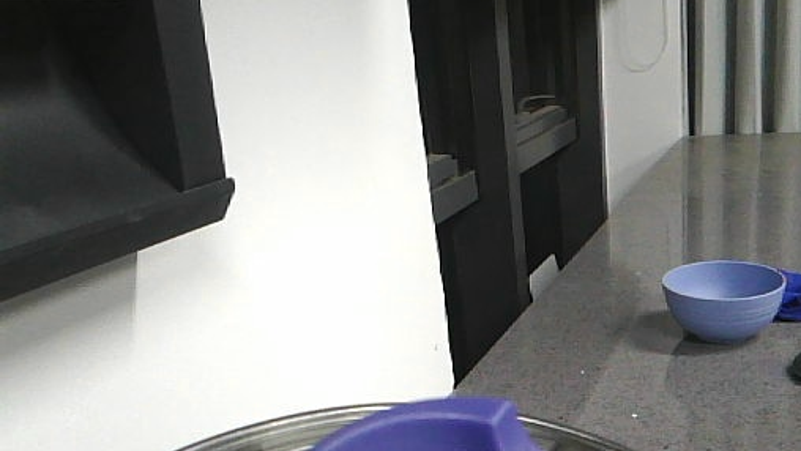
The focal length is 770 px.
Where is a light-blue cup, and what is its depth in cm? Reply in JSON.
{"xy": [722, 300], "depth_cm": 89.4}
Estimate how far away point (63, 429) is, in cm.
43.1
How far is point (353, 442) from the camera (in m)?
0.095
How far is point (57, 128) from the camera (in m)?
0.382
